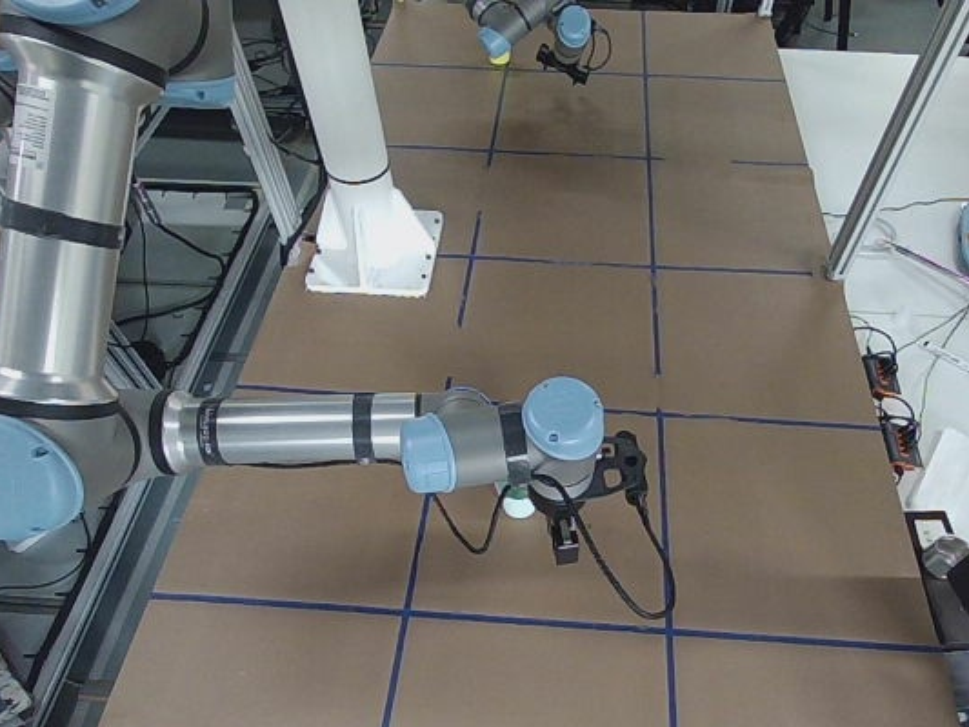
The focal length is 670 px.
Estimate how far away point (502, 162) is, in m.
1.694
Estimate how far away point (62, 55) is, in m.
0.511
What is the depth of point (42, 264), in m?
0.550
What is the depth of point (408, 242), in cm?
142.7
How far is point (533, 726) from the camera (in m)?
0.931
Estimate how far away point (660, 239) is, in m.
1.518
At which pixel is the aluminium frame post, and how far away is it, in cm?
(897, 155), 118.4 cm
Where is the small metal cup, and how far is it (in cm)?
(942, 555), 108.8 cm
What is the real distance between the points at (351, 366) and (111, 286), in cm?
70.6
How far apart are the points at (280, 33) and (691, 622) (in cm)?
112.6
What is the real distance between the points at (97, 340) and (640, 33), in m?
1.998
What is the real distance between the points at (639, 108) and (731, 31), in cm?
52.5
